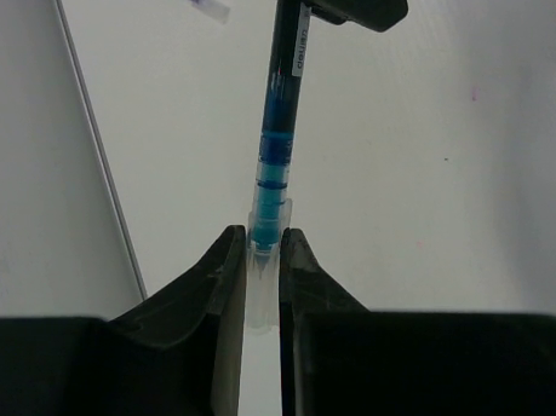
point (528, 178) z-depth:
28.2 cm
point (190, 300) z-depth:
9.0 cm
point (236, 154) z-depth:
43.3 cm
point (91, 175) z-depth:
63.7 cm
point (407, 40) z-depth:
31.1 cm
point (215, 81) z-depth:
43.3 cm
point (223, 116) depth from viewpoint:
43.5 cm
measured distance point (407, 40) to point (215, 81):
18.9 cm
